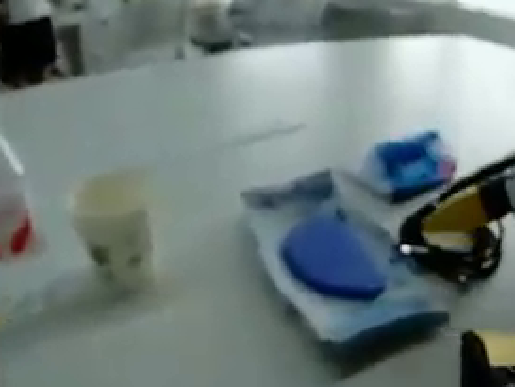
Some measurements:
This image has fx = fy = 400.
(1) Where along the depth axis is the cup, counting from the camera? Tell me briefly.
Solution: Roughly 29.1 cm.
(2) Estimate the actual length of the cup. Tell me briefly.
Solution: Around 9.2 cm long.
